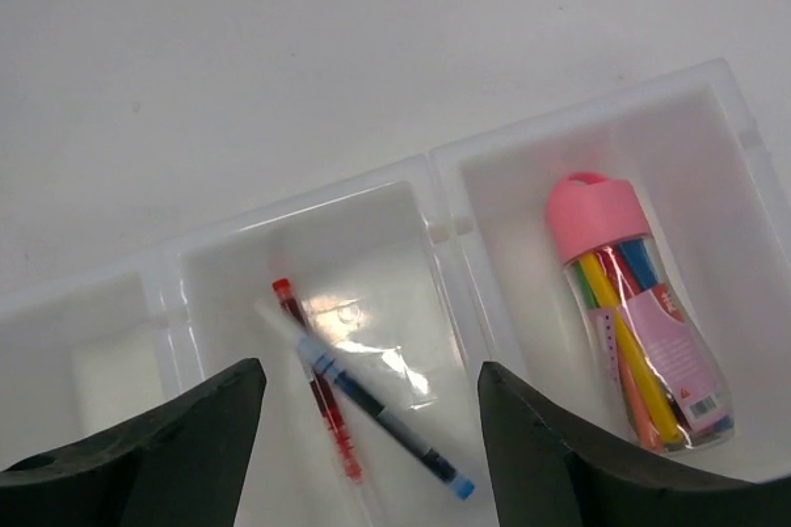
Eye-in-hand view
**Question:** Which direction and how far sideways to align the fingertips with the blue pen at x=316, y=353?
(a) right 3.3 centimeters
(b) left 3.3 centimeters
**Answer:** b

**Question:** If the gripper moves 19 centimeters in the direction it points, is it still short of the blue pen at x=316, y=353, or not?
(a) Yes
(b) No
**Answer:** b

